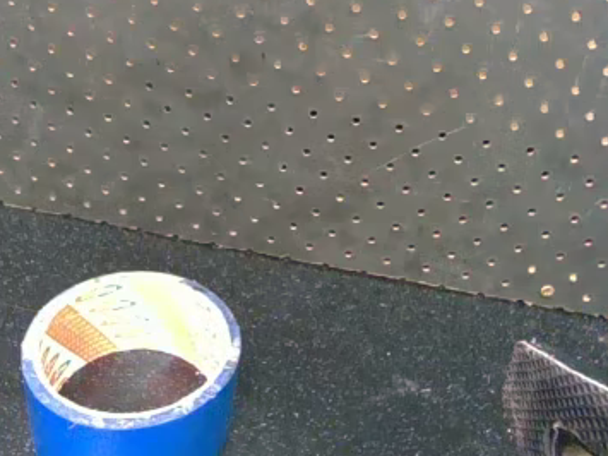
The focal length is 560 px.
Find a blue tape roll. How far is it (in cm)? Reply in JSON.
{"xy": [131, 441], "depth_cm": 20.3}
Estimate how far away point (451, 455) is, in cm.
26.1
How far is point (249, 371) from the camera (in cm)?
29.3
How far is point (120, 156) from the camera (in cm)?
37.1
